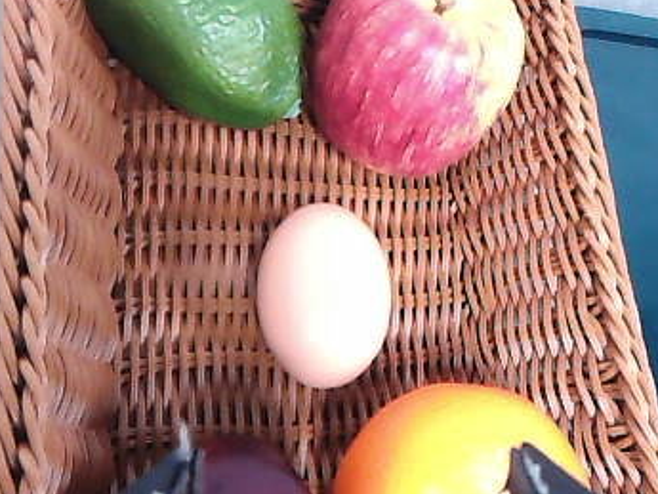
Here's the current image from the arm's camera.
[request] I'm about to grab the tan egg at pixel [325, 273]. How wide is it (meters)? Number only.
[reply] 0.043
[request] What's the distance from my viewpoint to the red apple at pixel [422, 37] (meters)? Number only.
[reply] 0.272
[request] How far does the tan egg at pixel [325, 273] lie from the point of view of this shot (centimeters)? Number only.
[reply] 26.9
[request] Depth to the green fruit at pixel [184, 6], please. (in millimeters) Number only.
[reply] 268
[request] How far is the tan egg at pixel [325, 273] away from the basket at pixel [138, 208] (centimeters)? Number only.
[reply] 7.4
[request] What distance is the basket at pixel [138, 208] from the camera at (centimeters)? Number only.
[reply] 29.6
